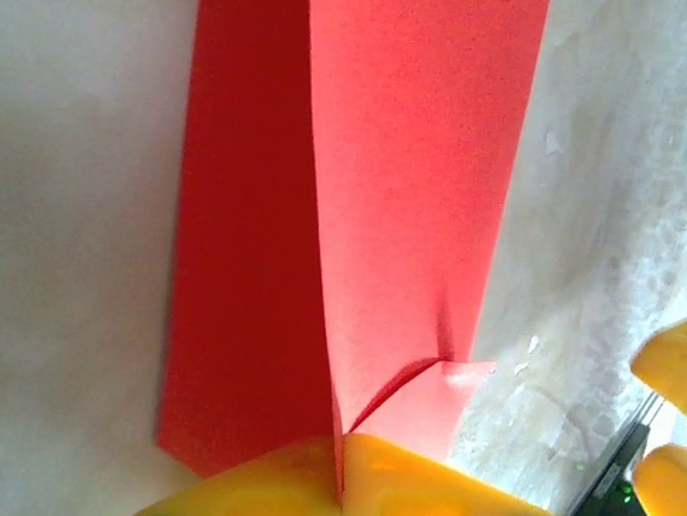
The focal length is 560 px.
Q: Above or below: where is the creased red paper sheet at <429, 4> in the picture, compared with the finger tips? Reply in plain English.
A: In the picture, the creased red paper sheet at <429, 4> is above the finger tips.
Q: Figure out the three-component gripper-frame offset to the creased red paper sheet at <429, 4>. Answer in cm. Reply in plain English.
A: To get to the creased red paper sheet at <429, 4>: 1.5 cm to the right, 6.9 cm up and 3.9 cm forward.
